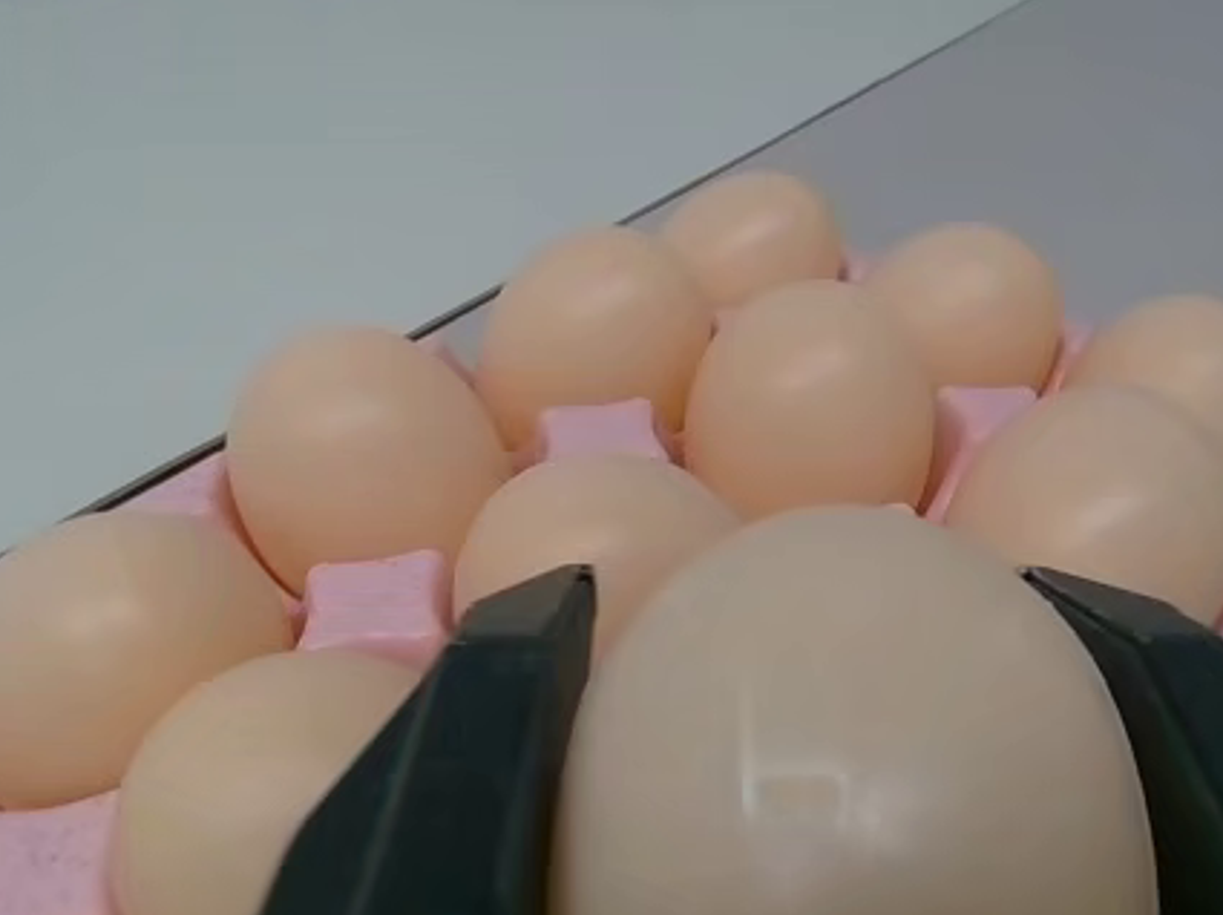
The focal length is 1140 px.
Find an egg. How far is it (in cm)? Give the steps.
Location: (853, 881)
Opposite edges: (555, 855), (1148, 846)
Size in pixels = √((1148 - 555)² + (855 - 846)²) = 593 px
Real size ≈ 3.6 cm
Depth = focal length × real size / size in pixels = 1140 × 3.6 / 593 = 6.9 cm
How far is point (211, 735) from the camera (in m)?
0.105
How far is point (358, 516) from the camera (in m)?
0.147
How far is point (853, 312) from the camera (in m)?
0.170
